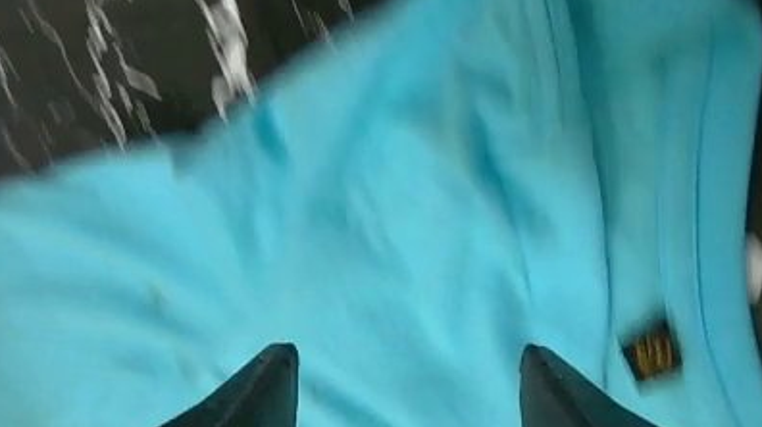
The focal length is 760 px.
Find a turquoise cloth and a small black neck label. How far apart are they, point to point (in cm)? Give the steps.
Turquoise cloth: pixel (508, 162), depth ~ 21.8 cm
Small black neck label: pixel (653, 354), depth ~ 22.3 cm
Difference across the image ~ 7.1 cm
Depth difference = 22.3 - 21.8 = 0.5 cm
Distance = sqrt(difference across the image**2 + depth difference**2) = sqrt(7.1**2 + 0.5**2) = 7.1 cm
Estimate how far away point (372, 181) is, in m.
0.241
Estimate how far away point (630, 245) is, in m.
0.213
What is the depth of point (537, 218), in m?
0.221
